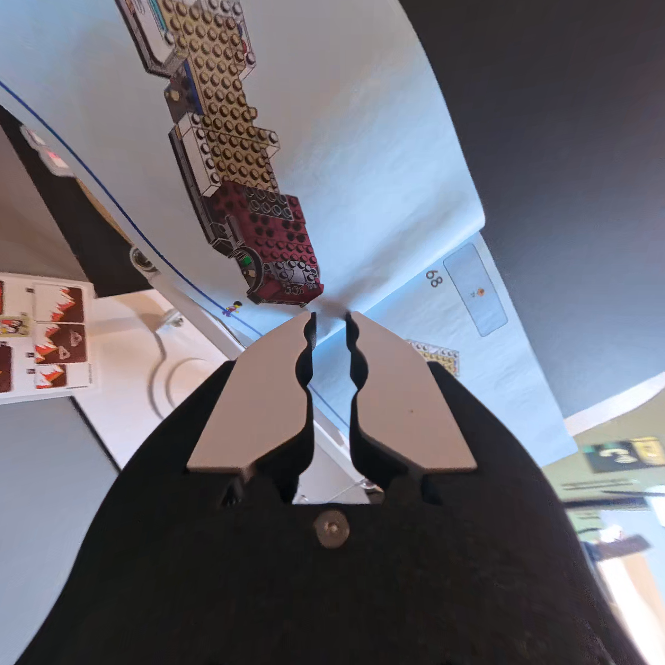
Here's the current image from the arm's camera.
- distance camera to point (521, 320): 6 inches
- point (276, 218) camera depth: 5 inches
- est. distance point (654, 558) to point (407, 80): 23 inches
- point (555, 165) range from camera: 5 inches
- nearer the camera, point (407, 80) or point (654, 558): point (407, 80)
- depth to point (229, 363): 4 inches
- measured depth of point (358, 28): 4 inches
